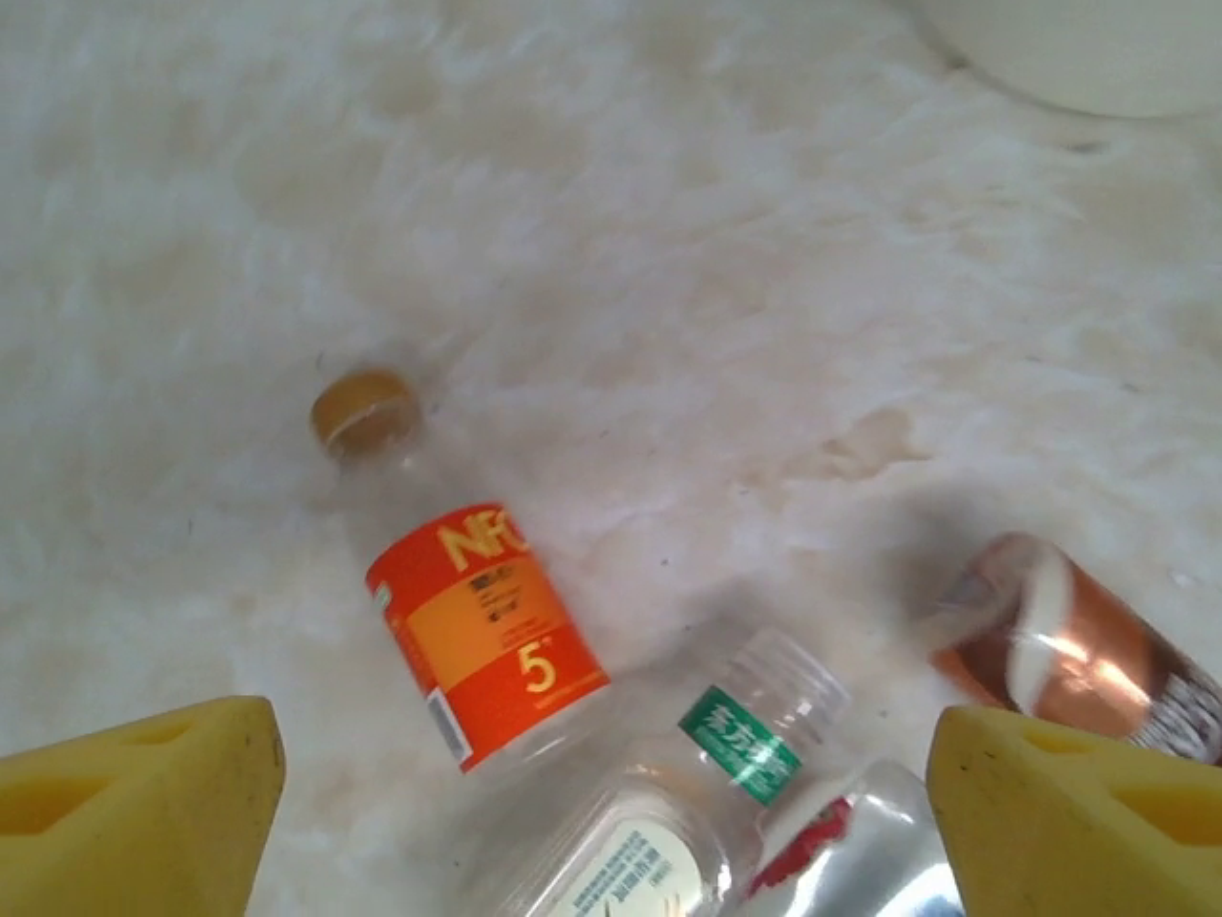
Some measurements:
will need to grip the green label seen at 718,725, how wide is it
Use a full sentence. -> The green label seen at 718,725 measures 0.018 metres across.
What length does the green label seen at 718,725 have? Use a full sentence. -> The longest measurement of the green label seen at 718,725 is around 0.038 metres.
